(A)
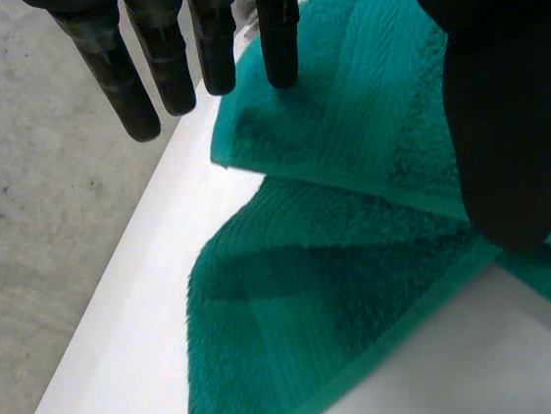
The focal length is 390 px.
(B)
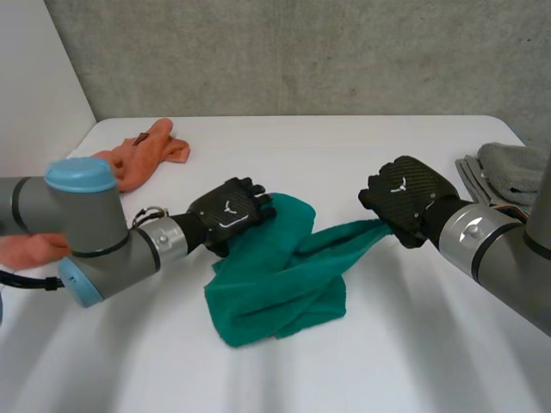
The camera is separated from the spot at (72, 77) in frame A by 670 mm.
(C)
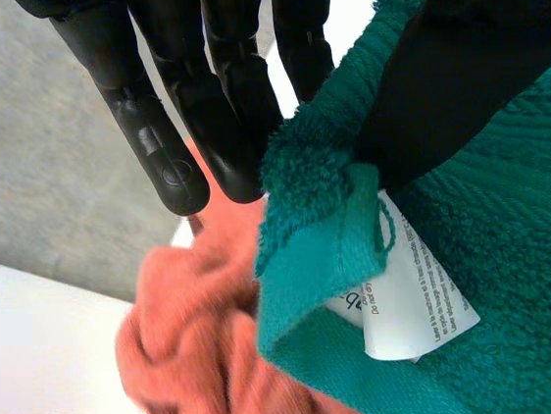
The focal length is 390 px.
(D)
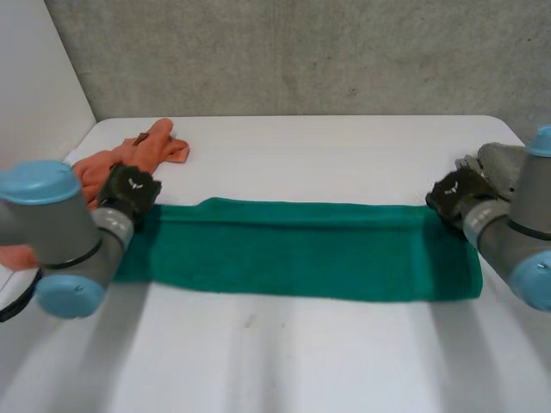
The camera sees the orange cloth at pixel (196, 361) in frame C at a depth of 199 mm.
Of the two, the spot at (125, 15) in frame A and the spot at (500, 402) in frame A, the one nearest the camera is the spot at (500, 402) in frame A.
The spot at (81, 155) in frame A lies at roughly 627 mm from the camera.
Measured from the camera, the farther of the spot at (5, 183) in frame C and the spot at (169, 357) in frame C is the spot at (5, 183) in frame C.
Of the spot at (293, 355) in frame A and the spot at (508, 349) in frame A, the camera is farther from the spot at (293, 355) in frame A.
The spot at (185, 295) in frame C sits 227 mm from the camera.
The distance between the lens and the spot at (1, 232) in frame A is 511 mm.
